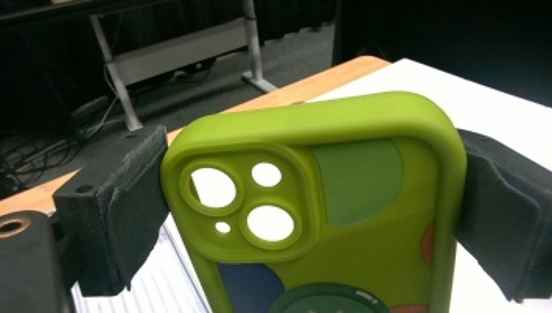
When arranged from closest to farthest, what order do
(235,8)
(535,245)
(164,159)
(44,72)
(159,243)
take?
(535,245)
(164,159)
(159,243)
(44,72)
(235,8)

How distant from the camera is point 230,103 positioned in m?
1.881

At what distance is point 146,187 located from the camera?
84mm

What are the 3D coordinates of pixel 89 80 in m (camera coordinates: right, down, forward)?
(-1.001, -0.408, 1.808)

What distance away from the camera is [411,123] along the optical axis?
2.97 inches

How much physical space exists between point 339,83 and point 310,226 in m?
0.582

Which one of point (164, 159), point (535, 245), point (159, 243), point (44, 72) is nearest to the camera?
point (535, 245)

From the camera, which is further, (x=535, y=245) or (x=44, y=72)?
(x=44, y=72)

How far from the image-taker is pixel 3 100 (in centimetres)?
150.9

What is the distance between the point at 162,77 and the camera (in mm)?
2117

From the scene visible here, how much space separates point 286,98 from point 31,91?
139.3cm

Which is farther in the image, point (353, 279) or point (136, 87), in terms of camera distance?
point (136, 87)

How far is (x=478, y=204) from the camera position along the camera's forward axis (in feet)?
0.262

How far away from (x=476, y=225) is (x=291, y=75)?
2035mm

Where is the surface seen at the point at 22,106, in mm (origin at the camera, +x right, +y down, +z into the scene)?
(-1149, -225, 1525)

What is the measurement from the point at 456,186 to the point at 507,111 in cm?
51.1

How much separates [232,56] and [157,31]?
25.25 inches

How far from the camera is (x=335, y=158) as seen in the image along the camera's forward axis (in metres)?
0.081

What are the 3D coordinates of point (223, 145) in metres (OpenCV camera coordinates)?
(-0.013, -0.003, 0.082)

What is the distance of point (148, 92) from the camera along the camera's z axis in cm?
206.4

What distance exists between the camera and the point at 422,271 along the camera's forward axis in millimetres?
92

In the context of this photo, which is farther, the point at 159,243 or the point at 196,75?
the point at 196,75

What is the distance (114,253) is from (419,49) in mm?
1444
